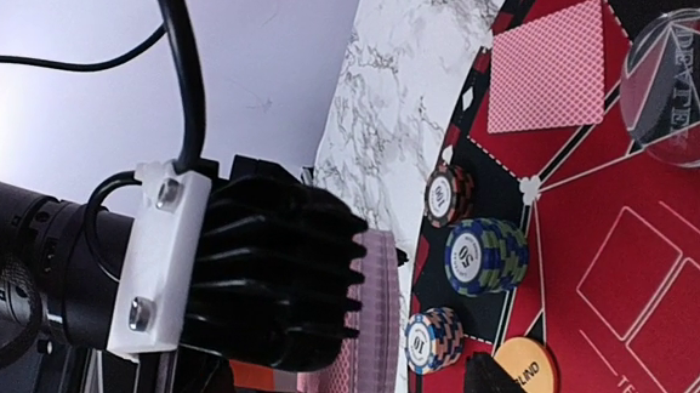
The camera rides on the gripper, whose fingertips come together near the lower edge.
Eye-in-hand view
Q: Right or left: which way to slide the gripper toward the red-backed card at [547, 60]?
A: To center on the red-backed card at [547, 60], the arm must translate right.
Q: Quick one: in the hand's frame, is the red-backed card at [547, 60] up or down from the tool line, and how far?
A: In the gripper's frame, the vertical correction needed to align with the red-backed card at [547, 60] is 50 mm up.
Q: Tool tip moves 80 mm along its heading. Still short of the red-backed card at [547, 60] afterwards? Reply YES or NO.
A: YES
